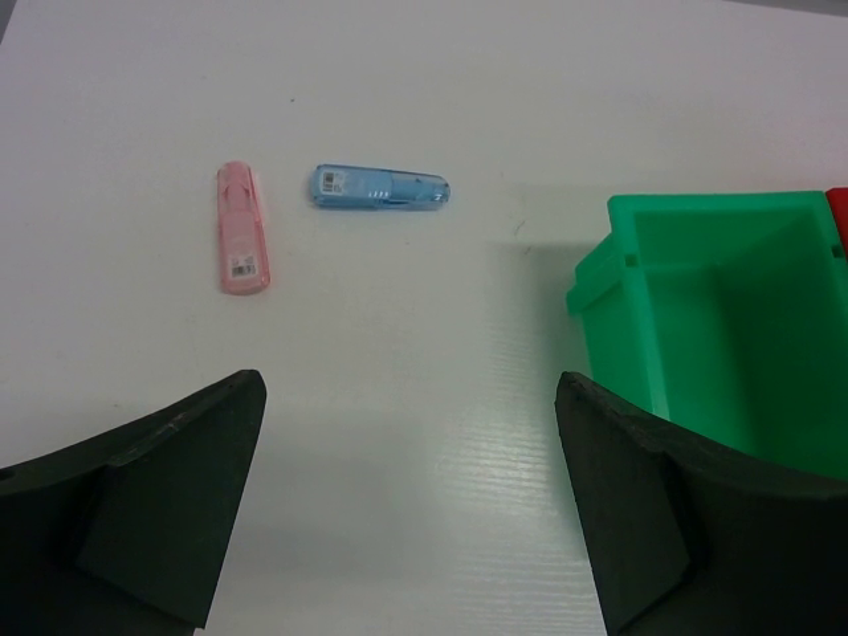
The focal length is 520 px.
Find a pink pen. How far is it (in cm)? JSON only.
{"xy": [245, 274], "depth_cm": 29.3}
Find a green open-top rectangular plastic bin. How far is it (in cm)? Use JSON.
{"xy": [710, 297], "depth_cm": 32.5}
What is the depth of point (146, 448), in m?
0.090
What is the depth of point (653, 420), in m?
0.103
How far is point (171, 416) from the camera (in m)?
0.106
